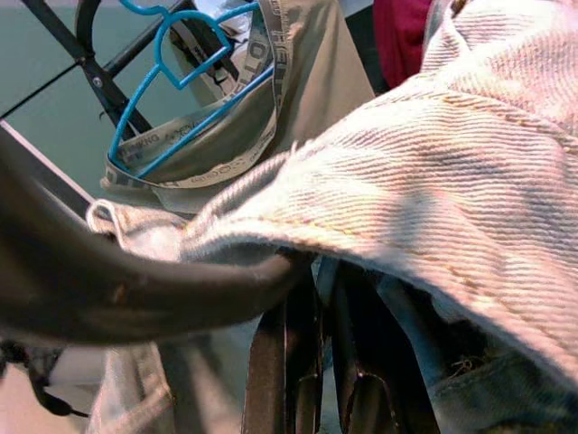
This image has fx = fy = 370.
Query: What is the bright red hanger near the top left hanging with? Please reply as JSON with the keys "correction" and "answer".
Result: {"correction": "The hanger is blue, not red.", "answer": "It is with a greyish-tan garment that has lettering along its band."}
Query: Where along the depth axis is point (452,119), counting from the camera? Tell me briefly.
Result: From where the picture was taken, point (452,119) is about 69 mm away.
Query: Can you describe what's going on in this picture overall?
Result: A close-up view shows pale, faded denim draped across the right side, with dark gripper jaws reaching in from the bottom. Behind it are a greyish-tan garment with a hanger, some dark red fabric and black rods against a greenish-grey background. A thick, dark, blurred bar comes in from the left.
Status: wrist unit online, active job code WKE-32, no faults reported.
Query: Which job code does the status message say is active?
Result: The active job code is WKE-32.
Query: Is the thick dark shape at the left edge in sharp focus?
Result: No, it looks blurry compared with the fabric beside it.
